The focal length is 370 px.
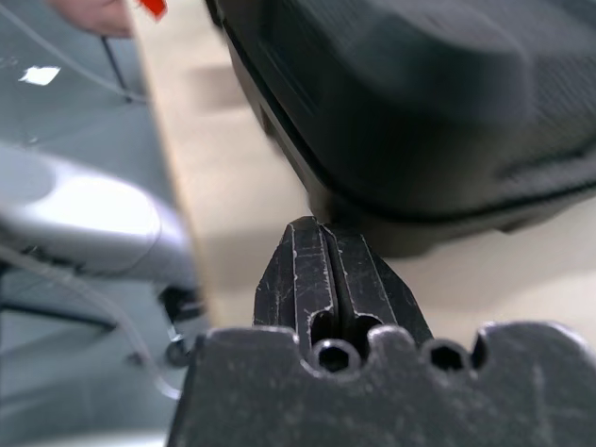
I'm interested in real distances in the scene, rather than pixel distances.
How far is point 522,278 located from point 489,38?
0.09m

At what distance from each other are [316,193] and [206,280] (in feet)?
0.16

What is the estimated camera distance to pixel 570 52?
0.256ft

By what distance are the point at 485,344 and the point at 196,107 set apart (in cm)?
15.0

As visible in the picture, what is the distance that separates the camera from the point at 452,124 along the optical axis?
68 millimetres

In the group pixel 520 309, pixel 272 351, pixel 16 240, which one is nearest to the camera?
pixel 272 351

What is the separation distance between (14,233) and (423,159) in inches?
11.92

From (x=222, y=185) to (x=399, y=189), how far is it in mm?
79

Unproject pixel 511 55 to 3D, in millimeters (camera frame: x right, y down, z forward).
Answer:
(37, -29, 64)

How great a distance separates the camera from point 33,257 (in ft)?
0.94

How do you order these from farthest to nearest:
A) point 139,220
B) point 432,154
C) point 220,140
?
point 139,220, point 220,140, point 432,154

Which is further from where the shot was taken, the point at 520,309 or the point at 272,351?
the point at 520,309

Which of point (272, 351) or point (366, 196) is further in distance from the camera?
point (366, 196)

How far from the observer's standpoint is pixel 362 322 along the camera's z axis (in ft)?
0.20

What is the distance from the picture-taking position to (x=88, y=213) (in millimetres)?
299

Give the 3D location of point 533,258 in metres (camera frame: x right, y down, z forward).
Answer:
(0.080, 0.012, 0.127)

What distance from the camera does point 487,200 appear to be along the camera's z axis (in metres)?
0.09

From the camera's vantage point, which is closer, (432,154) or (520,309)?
(432,154)

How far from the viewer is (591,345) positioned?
112mm

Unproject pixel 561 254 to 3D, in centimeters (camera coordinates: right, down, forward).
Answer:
(9.1, 1.1, 12.8)

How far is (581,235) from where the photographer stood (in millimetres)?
132

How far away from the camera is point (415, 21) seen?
0.214ft

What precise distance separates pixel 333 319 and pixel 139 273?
0.34 metres
